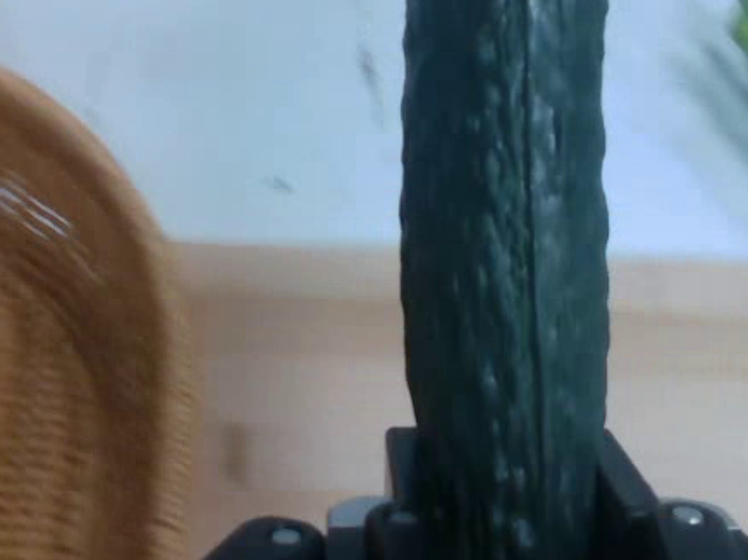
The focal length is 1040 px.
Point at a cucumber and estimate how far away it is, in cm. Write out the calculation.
Location: (502, 119)
Edges: (401, 265), (604, 265)
Span in pixels = 604 - 401 = 203 px
Physical span ≈ 2.9 cm
Depth = focal length × physical span / span in pixels = 1040 × 2.9 / 203 = 14.9 cm
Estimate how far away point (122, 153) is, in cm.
41.2
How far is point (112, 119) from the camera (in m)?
0.418
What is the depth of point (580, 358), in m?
0.146
